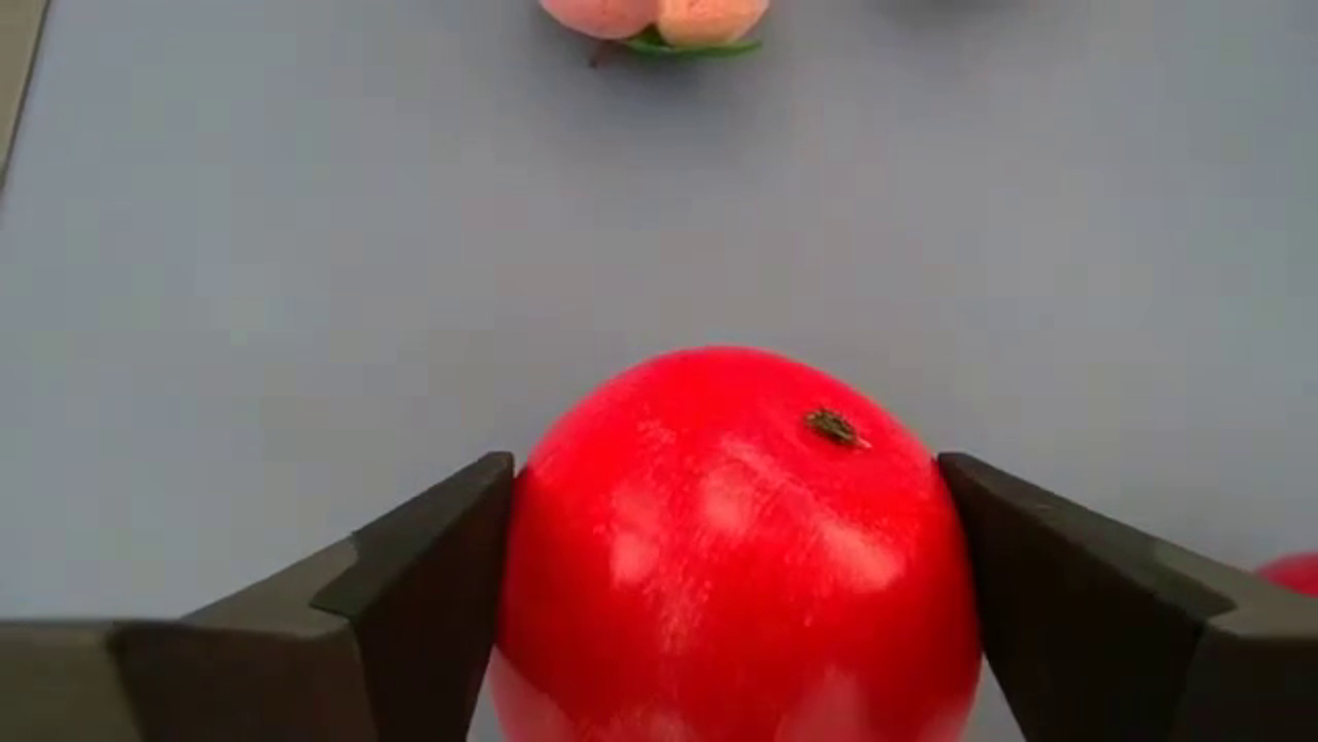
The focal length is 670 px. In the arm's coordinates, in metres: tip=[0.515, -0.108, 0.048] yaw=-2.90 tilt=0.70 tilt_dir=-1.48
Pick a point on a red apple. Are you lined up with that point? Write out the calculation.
Red apple: at (732, 545)
Where the gripper would land if lowered straight down: (726, 494)
Error right in the image ≈ -0.006 m
Error up in the image ≈ -0.011 m
Image right, in the arm's axes = (cos(yaw), sin(yaw)) = (cos(-2.90), sin(-2.90)) = (-0.971, -0.239)
Image up, in the arm's axes = (-sin(yaw), cos(yaw)) = (0.239, -0.971)
Move = error right × image right + error up × image up = -0.006 × (-0.971, -0.239) + (-0.011) × (0.239, -0.971) = (0.003, 0.012) m
New position = tip + move = (0.515, -0.108) + (0.003, 0.012) = (0.518, -0.096) m
Distance to move = √(0.003² + 0.012²) = 0.012 m
Lined up (within 0.02 m)? 0.012 < 0.02, so yes
